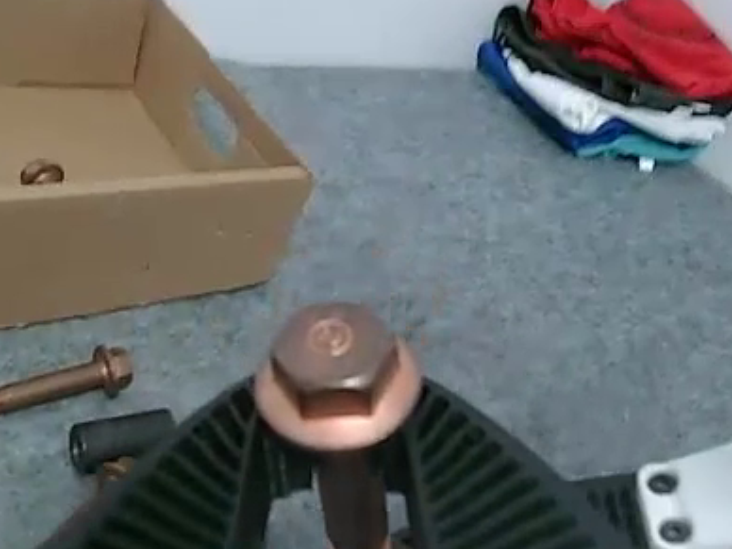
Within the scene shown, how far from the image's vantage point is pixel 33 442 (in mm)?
310

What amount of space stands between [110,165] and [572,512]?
400 mm

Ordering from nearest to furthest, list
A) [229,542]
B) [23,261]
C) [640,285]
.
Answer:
1. [229,542]
2. [23,261]
3. [640,285]

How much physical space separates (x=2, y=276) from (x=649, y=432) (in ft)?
1.02

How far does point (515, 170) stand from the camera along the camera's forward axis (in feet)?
2.02

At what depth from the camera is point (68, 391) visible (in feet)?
1.06

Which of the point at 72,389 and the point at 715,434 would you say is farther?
the point at 715,434

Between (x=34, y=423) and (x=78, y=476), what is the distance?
0.03 meters

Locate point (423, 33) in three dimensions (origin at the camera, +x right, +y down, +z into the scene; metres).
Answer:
(0.047, -0.196, 0.681)

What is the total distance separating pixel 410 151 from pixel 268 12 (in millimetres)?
140

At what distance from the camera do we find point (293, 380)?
0.357ft

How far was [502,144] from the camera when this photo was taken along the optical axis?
64.1 cm

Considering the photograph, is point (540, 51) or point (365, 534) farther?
point (540, 51)

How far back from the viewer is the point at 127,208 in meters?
0.33

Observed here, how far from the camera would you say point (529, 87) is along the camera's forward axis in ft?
2.20

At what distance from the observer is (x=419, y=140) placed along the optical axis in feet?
1.97

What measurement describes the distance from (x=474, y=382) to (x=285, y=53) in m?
0.32

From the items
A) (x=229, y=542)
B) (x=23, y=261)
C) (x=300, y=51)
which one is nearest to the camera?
(x=229, y=542)

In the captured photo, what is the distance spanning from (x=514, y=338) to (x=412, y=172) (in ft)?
0.50

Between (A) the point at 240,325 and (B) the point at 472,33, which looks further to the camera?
(B) the point at 472,33

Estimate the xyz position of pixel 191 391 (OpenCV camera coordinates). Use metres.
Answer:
(-0.071, 0.048, 0.351)

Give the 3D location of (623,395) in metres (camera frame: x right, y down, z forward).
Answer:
(0.136, 0.064, 0.450)

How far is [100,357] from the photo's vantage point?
1.087 feet
